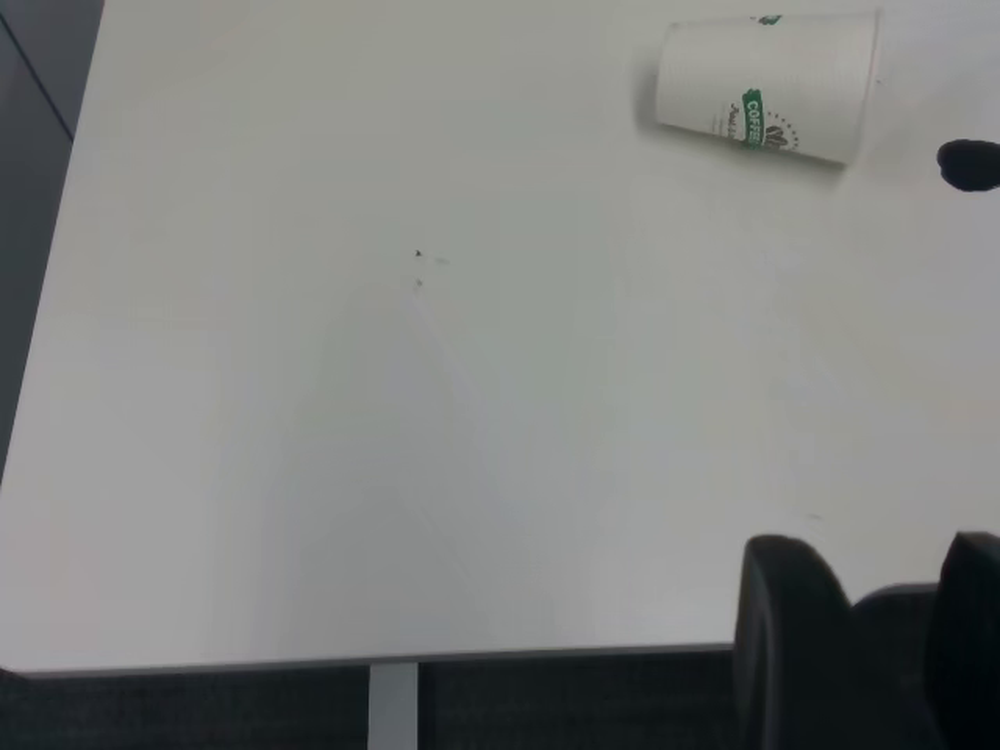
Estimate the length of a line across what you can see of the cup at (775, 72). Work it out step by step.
Real size ~ 11.8 cm
Endpoints: (661, 51), (867, 90)
Size in pixels = sqrt((867 - 661)**2 + (90 - 51)**2) = 210 px
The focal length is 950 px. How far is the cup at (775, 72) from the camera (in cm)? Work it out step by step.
Depth = focal length * real size / size in pixels = 950 * 11.8 / 210 = 53.4 cm
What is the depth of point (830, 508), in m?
0.486
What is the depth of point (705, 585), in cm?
46.9
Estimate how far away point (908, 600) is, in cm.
46.6
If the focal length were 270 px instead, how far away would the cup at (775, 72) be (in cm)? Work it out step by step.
Depth = focal length * real size / size in pixels = 270 * 11.8 / 210 = 15.2 cm
